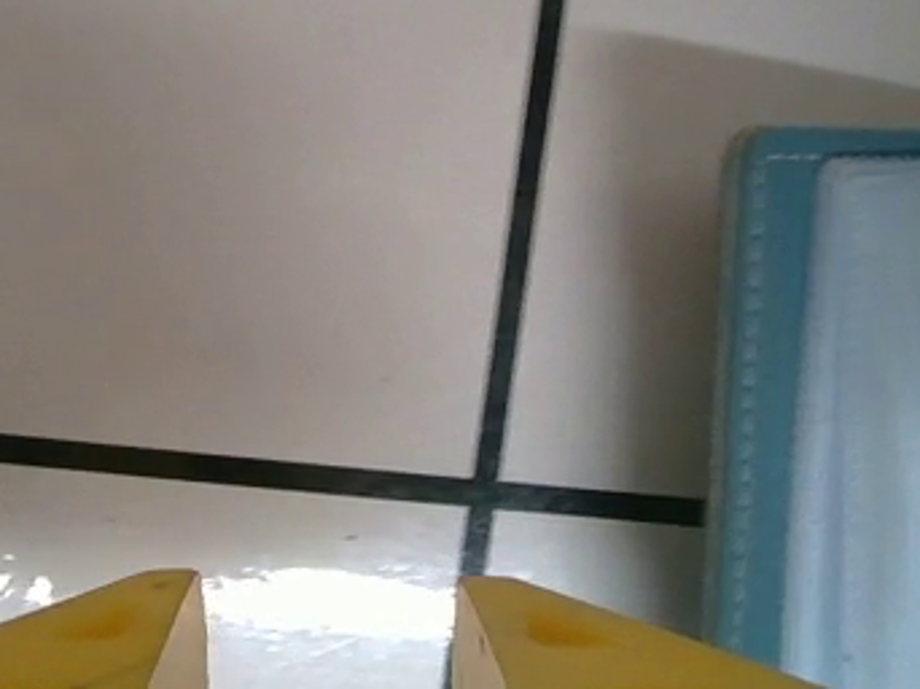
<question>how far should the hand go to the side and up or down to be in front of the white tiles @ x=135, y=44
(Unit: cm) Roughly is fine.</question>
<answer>Left 2 cm, up 3 cm.</answer>
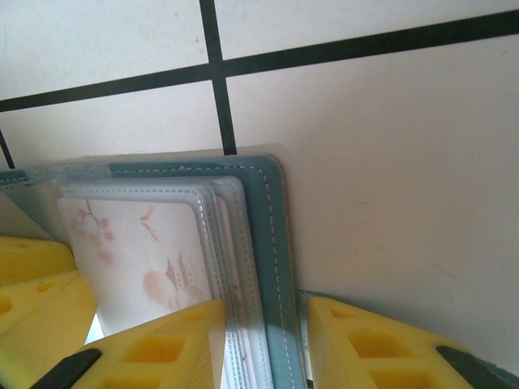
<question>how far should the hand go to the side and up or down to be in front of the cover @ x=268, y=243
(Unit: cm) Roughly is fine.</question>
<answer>Right 0 cm, up 2 cm.</answer>
